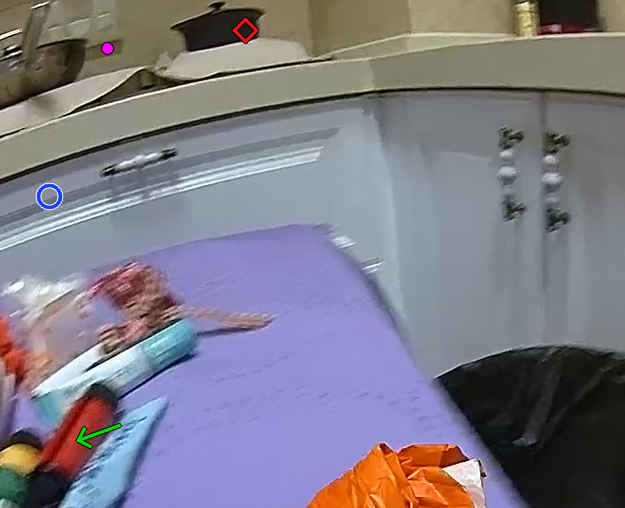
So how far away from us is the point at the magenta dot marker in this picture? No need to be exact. 130 centimeters
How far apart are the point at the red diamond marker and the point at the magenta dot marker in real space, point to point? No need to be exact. 41 centimeters
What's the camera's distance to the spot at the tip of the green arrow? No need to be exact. 21 centimeters
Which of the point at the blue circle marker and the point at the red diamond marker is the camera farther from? the point at the red diamond marker
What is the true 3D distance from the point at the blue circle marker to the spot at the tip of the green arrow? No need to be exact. 70 centimeters
